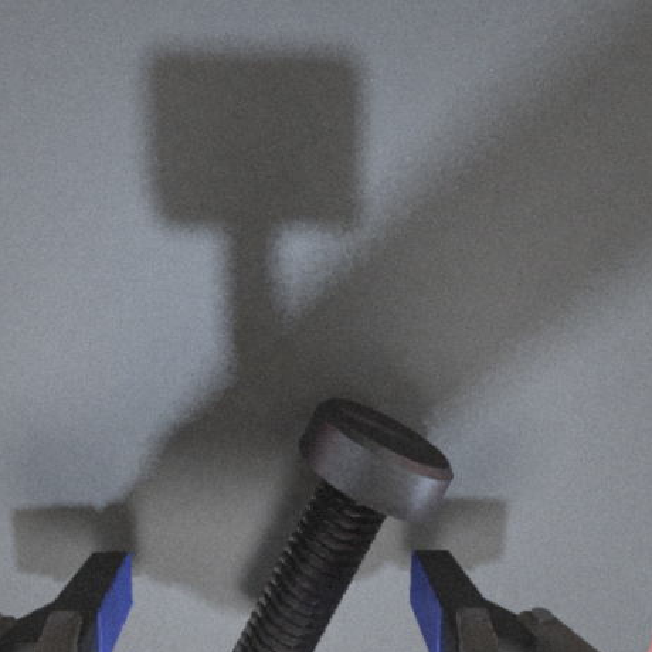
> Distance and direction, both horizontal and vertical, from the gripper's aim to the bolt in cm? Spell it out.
Right two centimetres and up two centimetres.
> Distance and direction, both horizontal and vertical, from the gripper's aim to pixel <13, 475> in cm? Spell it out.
Left seven centimetres and up three centimetres.
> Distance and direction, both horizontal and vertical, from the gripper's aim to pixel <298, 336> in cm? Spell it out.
Right one centimetre and up seven centimetres.
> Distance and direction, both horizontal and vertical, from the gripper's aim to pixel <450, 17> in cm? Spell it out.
Right five centimetres and up fifteen centimetres.
